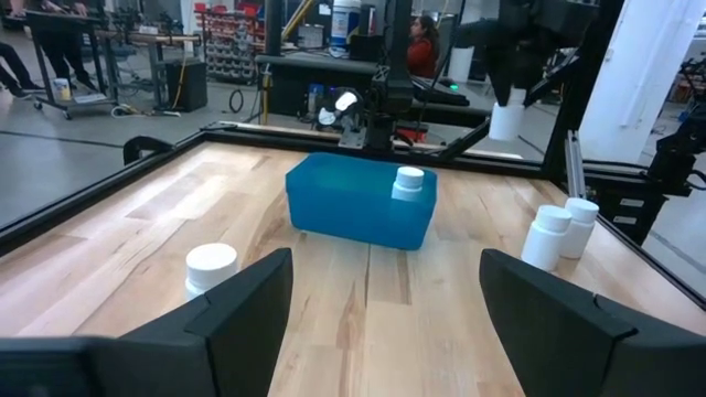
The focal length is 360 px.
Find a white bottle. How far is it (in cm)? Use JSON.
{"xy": [549, 225], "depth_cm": 42.0}
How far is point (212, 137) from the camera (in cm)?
77.4
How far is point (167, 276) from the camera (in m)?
0.38
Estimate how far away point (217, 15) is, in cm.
367.5
